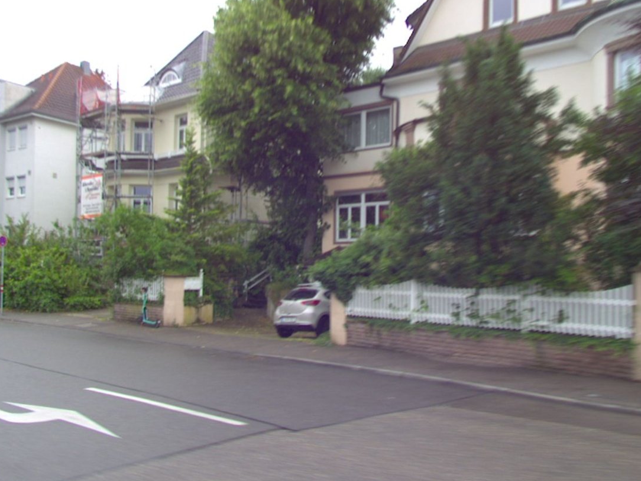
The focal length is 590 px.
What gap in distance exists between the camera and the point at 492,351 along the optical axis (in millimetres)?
11236

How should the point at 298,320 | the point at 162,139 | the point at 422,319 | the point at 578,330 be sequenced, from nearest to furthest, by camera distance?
the point at 578,330 → the point at 422,319 → the point at 298,320 → the point at 162,139

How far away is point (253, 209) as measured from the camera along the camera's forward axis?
97.8 feet

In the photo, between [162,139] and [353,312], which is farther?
[162,139]

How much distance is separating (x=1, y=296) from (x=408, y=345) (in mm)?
19556

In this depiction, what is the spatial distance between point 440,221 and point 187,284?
9.64m

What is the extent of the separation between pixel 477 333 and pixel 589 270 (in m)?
2.44

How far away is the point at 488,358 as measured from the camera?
11.3 metres

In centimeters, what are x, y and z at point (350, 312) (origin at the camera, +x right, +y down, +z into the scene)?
(72, 166, 1408)

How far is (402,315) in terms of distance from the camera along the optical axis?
1298 cm

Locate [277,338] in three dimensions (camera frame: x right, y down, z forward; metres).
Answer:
(-1.26, 2.82, 17.32)

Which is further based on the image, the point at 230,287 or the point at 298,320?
the point at 230,287

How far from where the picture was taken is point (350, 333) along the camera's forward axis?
1406cm

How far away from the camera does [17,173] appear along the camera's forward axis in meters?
34.4

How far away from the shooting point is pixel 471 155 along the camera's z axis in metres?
10.9

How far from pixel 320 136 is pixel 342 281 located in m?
7.15

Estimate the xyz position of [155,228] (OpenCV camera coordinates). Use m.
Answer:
(-5.35, -0.36, 18.99)

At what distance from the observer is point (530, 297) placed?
10.8 metres

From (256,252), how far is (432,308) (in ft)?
47.5

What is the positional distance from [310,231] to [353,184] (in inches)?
102

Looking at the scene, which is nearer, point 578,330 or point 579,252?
point 578,330

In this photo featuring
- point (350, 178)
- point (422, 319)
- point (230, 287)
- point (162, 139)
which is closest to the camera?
point (422, 319)

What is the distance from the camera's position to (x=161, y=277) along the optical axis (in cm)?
1871
